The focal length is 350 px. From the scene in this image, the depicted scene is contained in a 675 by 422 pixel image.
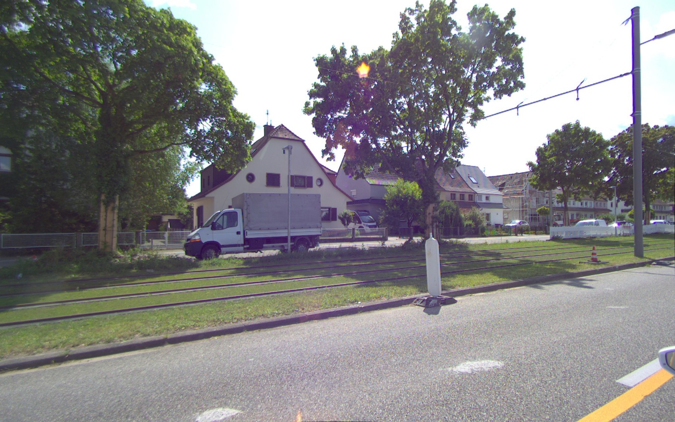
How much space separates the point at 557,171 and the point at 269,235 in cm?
2557

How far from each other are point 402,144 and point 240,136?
14219 mm

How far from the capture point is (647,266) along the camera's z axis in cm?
1149

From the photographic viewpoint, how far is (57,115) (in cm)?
1364

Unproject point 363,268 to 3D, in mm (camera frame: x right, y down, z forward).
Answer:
(713, 1632, 10667)

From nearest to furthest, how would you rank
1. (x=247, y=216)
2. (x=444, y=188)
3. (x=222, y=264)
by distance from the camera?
(x=222, y=264)
(x=247, y=216)
(x=444, y=188)

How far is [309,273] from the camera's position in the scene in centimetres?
990

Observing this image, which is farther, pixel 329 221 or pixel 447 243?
pixel 329 221

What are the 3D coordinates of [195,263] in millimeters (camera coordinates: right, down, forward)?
(-4985, 1662, 11925)

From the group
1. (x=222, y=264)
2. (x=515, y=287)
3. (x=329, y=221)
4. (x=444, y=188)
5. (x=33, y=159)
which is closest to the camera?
(x=515, y=287)

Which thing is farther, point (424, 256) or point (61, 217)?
point (61, 217)

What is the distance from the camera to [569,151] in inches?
1133

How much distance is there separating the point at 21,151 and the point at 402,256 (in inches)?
809

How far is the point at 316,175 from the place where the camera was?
32.5 meters

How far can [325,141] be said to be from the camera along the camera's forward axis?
19.1 meters

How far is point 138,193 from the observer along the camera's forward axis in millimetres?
20662

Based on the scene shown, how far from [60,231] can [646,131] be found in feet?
174

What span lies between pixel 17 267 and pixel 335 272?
9.03m

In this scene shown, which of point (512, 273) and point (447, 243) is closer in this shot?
point (512, 273)

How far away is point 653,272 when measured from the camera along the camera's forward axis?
10.0 m

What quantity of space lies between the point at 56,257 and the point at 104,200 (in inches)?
88.3

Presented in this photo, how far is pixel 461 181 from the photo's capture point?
170 feet

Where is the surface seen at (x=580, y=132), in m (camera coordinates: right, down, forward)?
(19.65, -6.33, 28.26)
